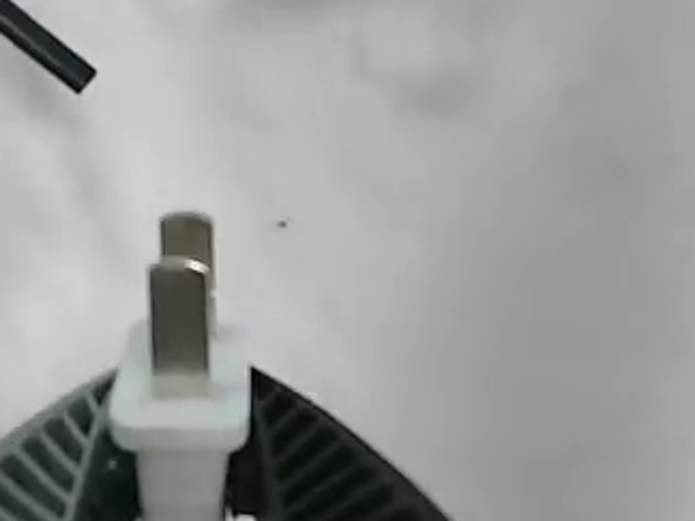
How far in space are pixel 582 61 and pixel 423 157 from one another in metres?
0.03

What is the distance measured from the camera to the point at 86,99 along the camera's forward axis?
0.17 meters

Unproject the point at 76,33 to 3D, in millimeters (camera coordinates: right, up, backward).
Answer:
(-47, 39, -161)

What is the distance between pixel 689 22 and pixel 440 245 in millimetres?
57

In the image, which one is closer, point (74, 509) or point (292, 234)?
point (74, 509)

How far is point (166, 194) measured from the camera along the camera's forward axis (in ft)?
0.57

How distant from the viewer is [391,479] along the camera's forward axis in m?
0.11

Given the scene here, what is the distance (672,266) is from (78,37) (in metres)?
0.12

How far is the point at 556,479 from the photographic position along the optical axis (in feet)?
0.68

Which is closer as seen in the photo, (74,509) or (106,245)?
(74,509)

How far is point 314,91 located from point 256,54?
1.2cm

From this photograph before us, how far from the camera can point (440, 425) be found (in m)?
0.20

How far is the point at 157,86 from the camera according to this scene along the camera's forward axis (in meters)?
0.17

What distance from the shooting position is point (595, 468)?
206 mm

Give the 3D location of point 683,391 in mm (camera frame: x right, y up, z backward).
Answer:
(65, -25, -201)

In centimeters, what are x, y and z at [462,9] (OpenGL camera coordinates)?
(1.9, 4.3, -16.8)

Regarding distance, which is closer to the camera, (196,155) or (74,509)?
(74,509)

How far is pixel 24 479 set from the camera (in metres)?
0.10

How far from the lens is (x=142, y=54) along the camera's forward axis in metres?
0.16

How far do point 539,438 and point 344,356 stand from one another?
4.4cm
